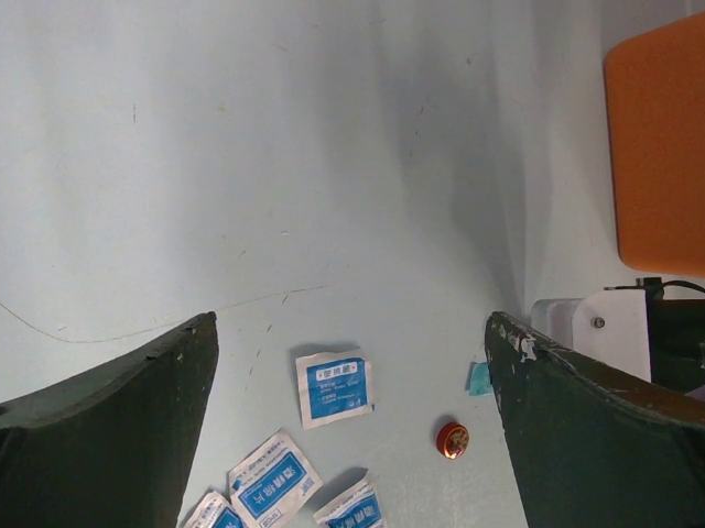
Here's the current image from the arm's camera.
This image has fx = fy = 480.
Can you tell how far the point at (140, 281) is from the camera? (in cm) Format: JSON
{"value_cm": 24.4}
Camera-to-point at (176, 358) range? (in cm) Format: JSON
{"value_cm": 11.4}
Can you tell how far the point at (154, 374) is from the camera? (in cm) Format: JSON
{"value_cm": 10.2}
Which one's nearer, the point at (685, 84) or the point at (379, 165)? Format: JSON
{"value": "point at (379, 165)"}
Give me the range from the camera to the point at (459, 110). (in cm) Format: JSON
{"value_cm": 33.8}
